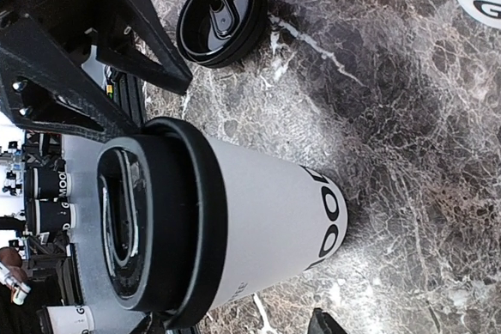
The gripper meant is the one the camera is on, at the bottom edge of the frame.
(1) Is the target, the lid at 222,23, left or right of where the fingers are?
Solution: left
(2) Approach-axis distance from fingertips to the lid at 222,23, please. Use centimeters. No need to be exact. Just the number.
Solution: 20
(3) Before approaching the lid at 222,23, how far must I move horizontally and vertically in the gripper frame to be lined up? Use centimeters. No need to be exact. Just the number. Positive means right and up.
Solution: (-1, 11)
